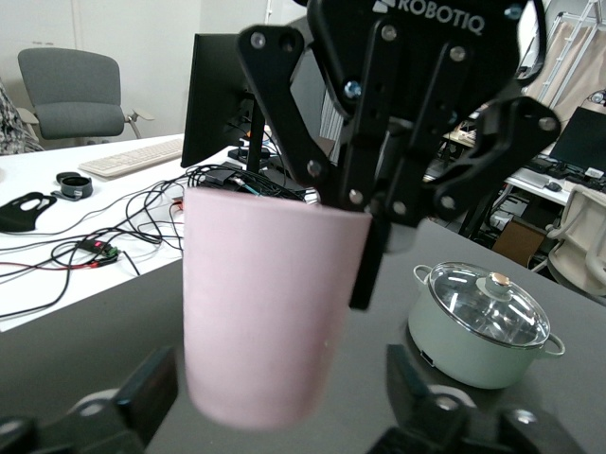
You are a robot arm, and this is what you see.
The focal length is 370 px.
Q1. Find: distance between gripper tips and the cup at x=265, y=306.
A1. Around 6.2 centimetres.

